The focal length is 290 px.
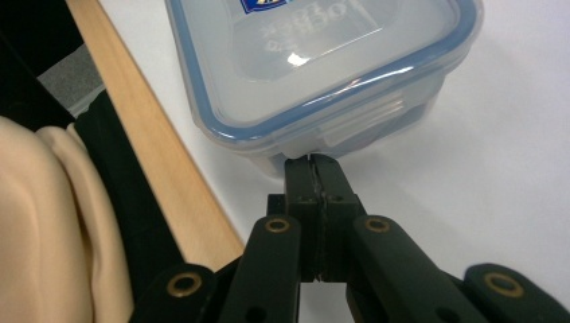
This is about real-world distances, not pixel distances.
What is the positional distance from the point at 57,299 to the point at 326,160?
208 mm

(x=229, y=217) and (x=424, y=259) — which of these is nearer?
(x=424, y=259)

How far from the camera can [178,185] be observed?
0.167 metres

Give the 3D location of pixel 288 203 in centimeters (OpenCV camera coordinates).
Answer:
(0.1, 1.2, 8.1)

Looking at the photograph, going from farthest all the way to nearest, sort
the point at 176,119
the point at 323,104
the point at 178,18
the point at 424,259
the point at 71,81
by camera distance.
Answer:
the point at 71,81 > the point at 176,119 > the point at 178,18 > the point at 323,104 > the point at 424,259

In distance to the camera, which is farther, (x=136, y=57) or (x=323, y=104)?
(x=136, y=57)

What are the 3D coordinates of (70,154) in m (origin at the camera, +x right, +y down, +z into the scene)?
(-0.197, -0.007, 0.268)

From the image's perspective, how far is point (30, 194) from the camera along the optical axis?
0.759ft

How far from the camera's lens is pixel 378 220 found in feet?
0.245

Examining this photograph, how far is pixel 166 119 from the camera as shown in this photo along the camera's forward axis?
0.185 meters

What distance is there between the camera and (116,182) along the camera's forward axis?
261mm

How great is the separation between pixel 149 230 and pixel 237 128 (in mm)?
184

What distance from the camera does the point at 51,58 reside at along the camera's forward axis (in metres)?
1.055

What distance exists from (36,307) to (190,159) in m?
0.157

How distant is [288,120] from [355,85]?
0.022 metres

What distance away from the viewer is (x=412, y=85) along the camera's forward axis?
0.091 metres

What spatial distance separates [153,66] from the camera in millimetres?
191

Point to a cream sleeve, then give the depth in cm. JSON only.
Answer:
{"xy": [47, 222], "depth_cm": 21.6}
